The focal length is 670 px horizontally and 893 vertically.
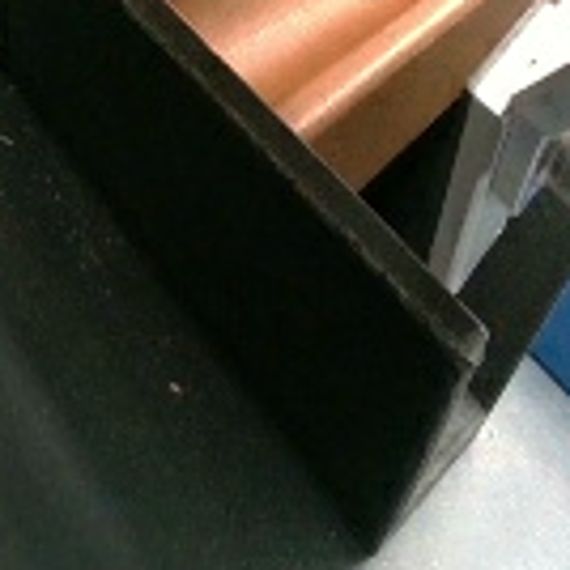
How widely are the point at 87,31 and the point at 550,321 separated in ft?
0.775

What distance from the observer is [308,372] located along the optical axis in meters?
0.101

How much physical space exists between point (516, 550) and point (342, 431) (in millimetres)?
66

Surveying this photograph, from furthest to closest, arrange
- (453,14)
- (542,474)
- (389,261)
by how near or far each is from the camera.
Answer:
(542,474) → (453,14) → (389,261)

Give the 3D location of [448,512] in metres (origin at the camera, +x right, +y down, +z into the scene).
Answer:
(0.033, 0.034, 0.139)

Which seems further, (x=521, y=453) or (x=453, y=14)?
(x=521, y=453)

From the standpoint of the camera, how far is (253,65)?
133 millimetres

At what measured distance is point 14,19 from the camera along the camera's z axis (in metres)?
0.132

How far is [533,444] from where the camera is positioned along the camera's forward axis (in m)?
0.207

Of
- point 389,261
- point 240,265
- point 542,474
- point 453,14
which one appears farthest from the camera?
point 542,474

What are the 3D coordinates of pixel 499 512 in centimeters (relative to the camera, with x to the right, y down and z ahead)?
(4.9, 3.9, 15.5)

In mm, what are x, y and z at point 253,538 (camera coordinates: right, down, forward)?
(-4, 26, 94)

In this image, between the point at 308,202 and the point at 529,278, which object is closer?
the point at 308,202

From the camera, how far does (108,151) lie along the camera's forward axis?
122 mm

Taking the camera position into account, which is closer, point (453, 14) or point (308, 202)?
point (308, 202)

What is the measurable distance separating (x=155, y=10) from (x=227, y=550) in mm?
59

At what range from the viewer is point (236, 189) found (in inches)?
3.75

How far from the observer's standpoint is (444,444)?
138 millimetres

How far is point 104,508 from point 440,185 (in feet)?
0.393

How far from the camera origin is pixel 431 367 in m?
0.080

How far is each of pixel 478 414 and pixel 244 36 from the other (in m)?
0.091

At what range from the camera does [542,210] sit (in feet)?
0.541

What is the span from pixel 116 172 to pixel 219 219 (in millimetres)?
31
